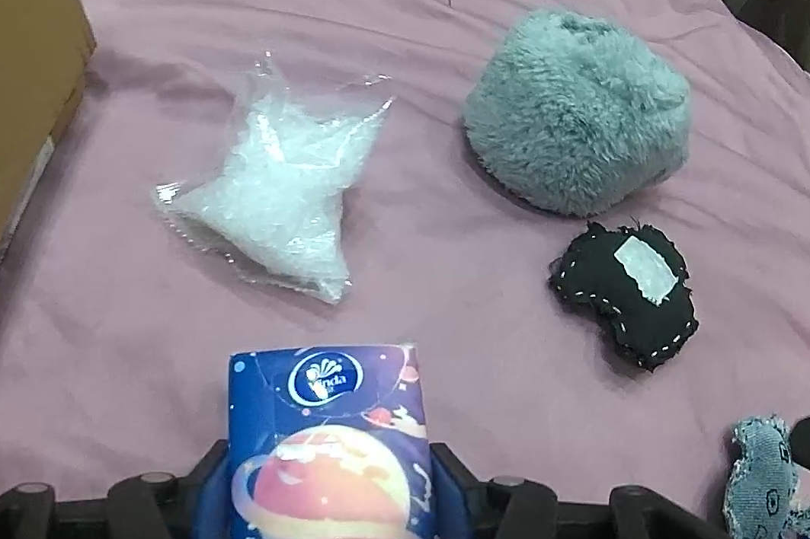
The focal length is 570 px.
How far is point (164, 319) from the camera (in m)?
0.181
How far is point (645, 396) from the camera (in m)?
0.182
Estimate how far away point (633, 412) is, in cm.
17.9
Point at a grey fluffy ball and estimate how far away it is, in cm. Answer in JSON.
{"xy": [577, 110], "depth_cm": 17.0}
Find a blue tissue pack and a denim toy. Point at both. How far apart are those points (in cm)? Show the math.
Blue tissue pack: at (325, 413), depth ≈ 12.6 cm
Denim toy: at (770, 489), depth ≈ 15.6 cm
Offset in the image plane ≈ 16.8 cm
Depth offset = 15.6 - 12.6 = 3.0 cm
Straight-line distance = √(offset in the image plane² + depth offset²) = √(16.8² + 3.0²) = 17.1 cm
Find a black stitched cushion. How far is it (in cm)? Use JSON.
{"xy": [622, 291], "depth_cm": 17.8}
